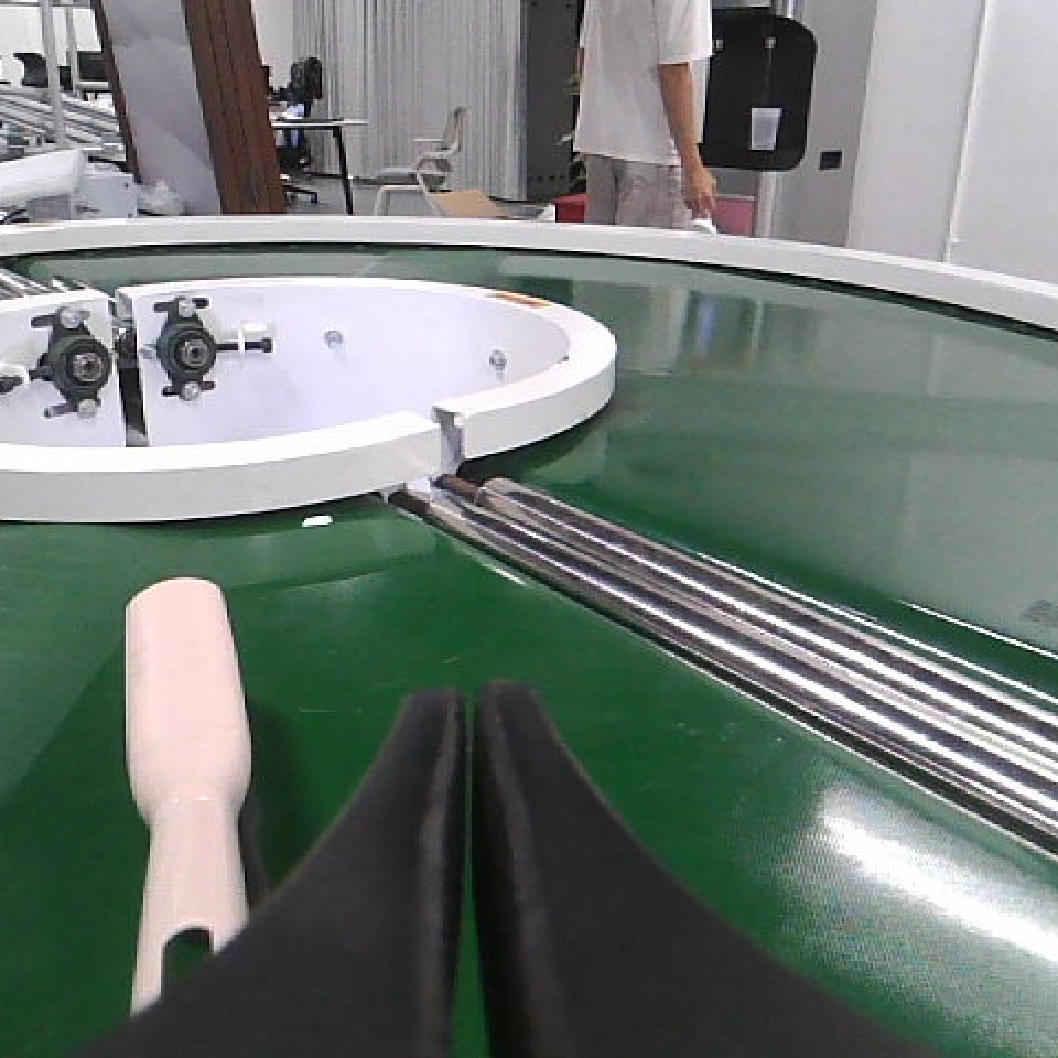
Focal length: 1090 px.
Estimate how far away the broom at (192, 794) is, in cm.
32.1
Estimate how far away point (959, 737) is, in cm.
44.6
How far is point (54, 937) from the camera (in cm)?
33.8
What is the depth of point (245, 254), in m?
1.596
